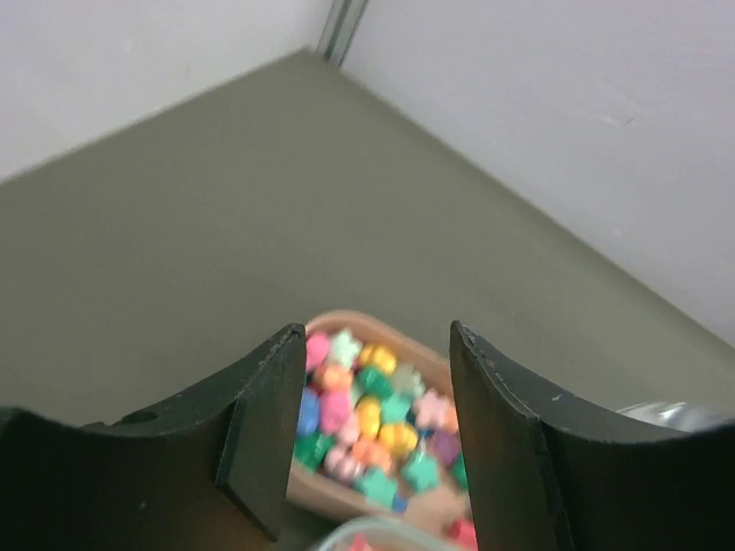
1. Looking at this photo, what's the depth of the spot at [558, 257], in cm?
approx. 49.2 cm
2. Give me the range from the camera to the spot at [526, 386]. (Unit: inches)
approx. 3.6 in
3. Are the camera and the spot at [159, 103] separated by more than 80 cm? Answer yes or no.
no
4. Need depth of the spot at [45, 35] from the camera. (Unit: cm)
approx. 24.8 cm
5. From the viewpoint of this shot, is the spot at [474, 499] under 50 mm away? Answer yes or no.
no
